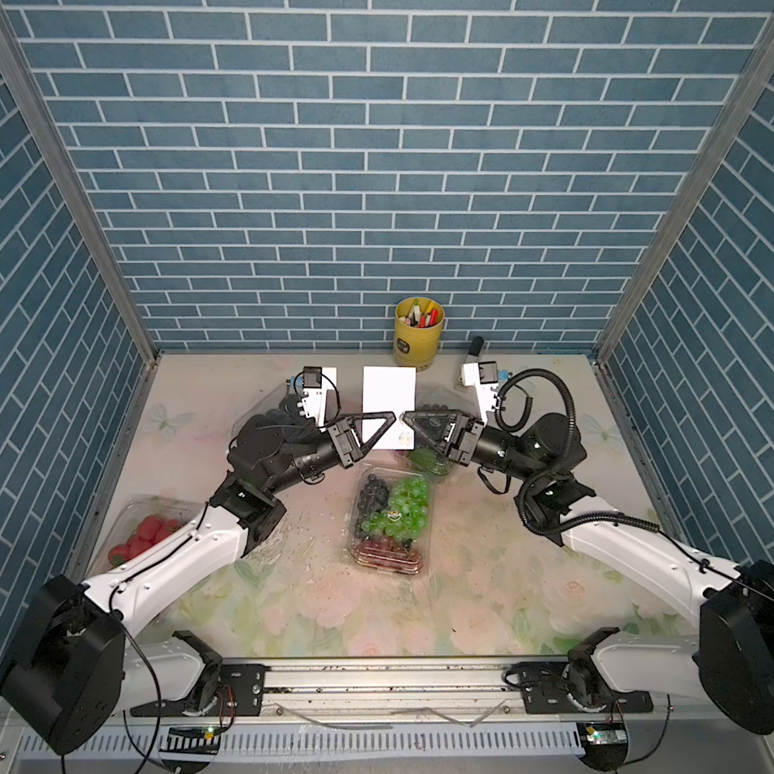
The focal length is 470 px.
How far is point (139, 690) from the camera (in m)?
0.53
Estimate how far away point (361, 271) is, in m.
1.09
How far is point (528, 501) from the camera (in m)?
0.62
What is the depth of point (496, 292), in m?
1.14
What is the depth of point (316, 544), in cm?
91.0
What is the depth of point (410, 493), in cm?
90.3
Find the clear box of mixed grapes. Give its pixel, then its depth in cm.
(392, 508), 87.3 cm
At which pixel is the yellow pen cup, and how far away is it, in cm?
(418, 327), 109.9 cm
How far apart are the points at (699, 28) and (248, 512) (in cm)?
99.8
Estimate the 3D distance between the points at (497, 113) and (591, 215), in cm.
31.0
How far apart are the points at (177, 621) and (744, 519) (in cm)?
99.7
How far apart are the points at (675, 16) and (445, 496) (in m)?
0.89
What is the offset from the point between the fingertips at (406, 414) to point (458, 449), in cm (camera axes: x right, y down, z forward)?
6.5, 4.5, -5.1
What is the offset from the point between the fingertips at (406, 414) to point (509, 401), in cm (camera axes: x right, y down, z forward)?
14.7, -1.9, -0.7
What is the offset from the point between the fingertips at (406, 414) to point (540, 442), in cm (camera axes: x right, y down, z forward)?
15.5, 3.0, -10.5
